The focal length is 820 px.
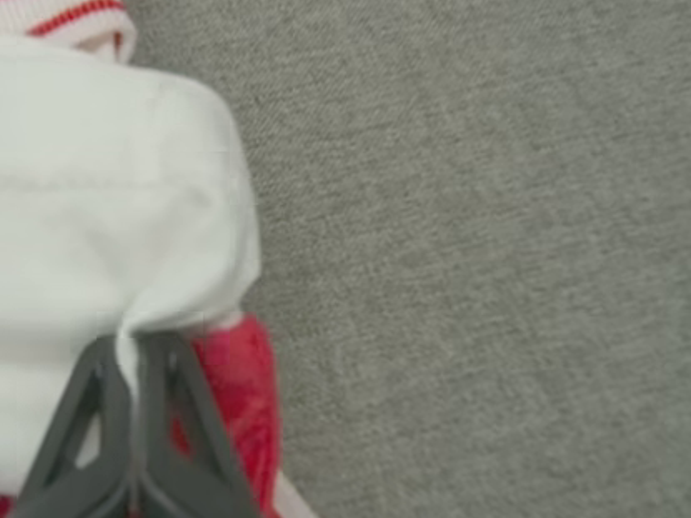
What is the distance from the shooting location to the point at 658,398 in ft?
0.424

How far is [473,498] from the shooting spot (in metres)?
0.120

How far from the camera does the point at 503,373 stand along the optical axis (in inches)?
5.06

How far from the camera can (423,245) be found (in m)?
0.137

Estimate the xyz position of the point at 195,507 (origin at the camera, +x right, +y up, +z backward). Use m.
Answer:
(-0.013, -0.022, -0.073)

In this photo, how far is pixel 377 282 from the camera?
0.439 feet

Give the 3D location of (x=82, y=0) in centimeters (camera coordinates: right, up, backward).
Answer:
(-4.3, 4.3, -12.9)

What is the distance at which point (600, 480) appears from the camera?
0.123 m

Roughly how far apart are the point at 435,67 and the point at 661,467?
73mm

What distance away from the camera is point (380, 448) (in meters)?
0.122

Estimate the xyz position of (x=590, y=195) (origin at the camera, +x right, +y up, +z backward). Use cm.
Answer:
(3.7, 1.0, -14.5)

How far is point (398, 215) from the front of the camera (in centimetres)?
14.0

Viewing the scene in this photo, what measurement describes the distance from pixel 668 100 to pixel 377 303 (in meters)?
0.064

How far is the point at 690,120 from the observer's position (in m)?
0.154
